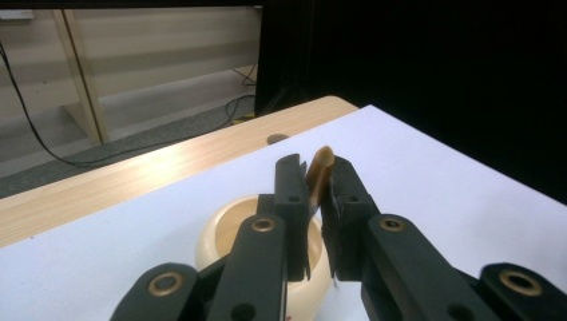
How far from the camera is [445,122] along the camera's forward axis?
1040 millimetres

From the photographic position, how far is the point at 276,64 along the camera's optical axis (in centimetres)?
145.0

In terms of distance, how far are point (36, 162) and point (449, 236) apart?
61.86 inches

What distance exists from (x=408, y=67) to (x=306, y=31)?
0.531 meters

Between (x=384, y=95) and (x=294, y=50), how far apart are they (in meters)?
0.503

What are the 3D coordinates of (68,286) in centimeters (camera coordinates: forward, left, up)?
(25.2, 18.9, -11.1)

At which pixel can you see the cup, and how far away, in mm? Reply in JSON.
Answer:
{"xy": [223, 234], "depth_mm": 213}

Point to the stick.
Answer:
[321, 165]

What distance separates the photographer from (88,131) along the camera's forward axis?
1330 mm

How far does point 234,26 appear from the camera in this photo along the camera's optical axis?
1564 millimetres

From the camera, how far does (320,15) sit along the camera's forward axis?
1.327m

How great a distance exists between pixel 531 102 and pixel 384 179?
2.357 feet

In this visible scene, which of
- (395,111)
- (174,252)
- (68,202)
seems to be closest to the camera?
(174,252)

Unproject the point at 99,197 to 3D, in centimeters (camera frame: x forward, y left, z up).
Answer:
(35.8, 23.0, -4.6)

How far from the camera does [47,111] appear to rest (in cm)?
139.4

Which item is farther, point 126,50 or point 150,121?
point 150,121

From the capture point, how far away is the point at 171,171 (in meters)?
0.412

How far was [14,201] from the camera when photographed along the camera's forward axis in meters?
0.336

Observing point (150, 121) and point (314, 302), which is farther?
point (150, 121)
